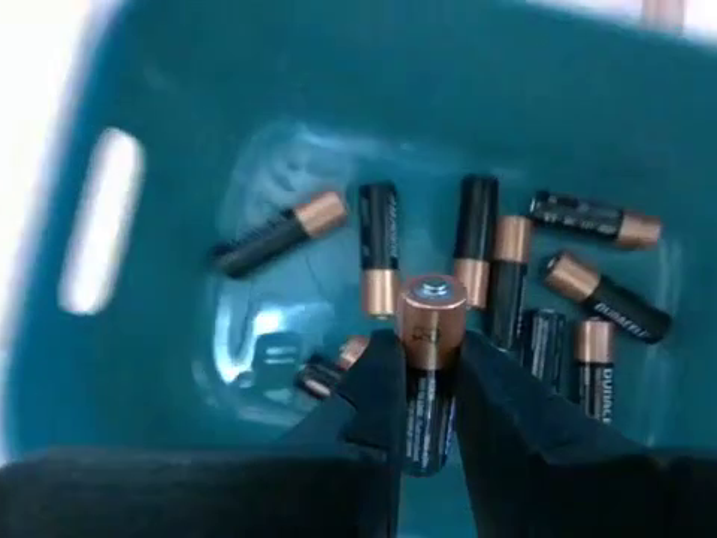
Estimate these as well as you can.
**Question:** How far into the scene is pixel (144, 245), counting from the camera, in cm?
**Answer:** 14.5 cm

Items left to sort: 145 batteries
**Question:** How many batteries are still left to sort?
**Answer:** There are 145 batteries left to sort.

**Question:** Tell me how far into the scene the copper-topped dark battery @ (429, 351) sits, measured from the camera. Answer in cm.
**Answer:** 9.5 cm

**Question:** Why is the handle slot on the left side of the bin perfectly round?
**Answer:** It isn't round; it's a long, narrow slot.

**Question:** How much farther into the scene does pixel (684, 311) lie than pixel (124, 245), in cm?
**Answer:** 3.9 cm

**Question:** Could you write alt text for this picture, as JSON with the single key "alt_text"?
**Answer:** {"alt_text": "A gripper holds a copper-topped battery above a teal bin with more batteries scattered inside."}

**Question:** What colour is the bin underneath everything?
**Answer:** The bin is a dark teal colour.

